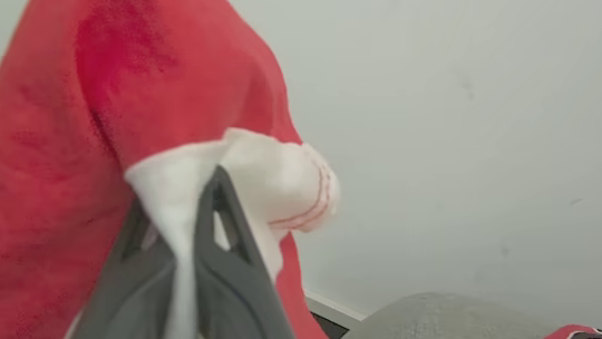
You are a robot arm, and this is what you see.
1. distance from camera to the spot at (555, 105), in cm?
approximately 62.2 cm
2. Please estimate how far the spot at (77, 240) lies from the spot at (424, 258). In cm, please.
approximately 69.3 cm
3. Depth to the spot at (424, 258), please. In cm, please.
approximately 74.7 cm
